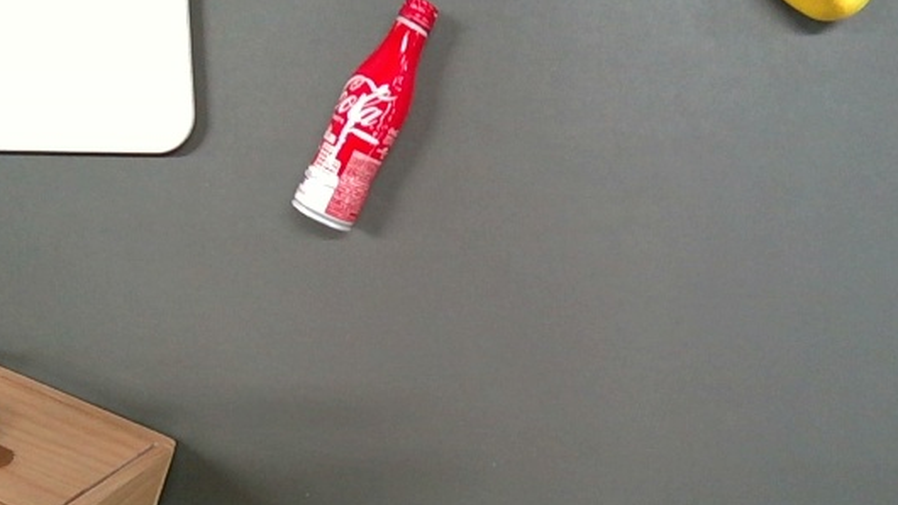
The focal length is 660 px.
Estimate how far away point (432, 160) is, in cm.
54.5
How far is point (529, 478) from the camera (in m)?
0.595
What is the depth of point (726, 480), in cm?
58.3
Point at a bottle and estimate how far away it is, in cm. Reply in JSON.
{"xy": [376, 97], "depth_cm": 49.0}
